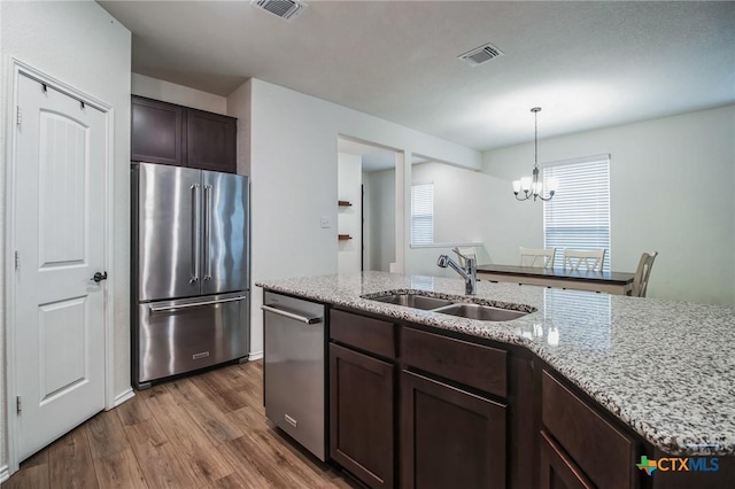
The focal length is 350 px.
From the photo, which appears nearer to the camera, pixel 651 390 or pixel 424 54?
pixel 651 390

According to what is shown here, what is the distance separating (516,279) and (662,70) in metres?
2.37

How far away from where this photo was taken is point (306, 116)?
3.83 metres

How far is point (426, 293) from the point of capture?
1.87 meters

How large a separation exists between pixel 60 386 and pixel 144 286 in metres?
0.84

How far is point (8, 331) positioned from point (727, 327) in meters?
3.05

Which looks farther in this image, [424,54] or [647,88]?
[647,88]

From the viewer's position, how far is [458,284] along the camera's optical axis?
214cm

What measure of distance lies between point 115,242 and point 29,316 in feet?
2.33

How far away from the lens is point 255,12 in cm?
241

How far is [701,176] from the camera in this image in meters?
4.38

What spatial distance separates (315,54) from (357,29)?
0.52m

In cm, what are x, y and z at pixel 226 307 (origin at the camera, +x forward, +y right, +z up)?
(318, -127, -57)

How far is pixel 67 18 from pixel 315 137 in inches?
85.8

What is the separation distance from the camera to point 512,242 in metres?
6.09

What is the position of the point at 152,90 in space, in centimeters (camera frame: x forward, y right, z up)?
(338, -207, 148)

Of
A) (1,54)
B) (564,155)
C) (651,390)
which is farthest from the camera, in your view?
(564,155)

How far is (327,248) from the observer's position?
404 centimetres

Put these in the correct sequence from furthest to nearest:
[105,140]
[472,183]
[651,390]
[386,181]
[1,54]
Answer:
[386,181] > [472,183] > [105,140] > [1,54] > [651,390]

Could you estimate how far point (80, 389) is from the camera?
7.22 feet

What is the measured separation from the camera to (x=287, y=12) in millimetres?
2410

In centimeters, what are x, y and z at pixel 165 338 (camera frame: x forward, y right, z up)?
(284, -163, -76)

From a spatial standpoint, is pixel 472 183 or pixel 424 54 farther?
pixel 472 183
